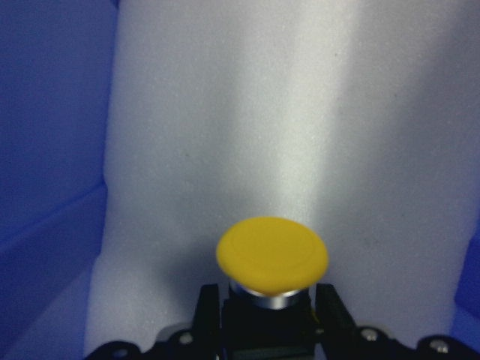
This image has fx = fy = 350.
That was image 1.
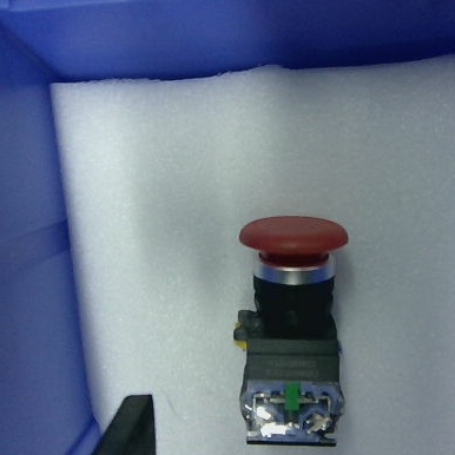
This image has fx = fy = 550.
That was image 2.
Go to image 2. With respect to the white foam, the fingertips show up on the left side of the frame.
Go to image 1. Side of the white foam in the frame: right.
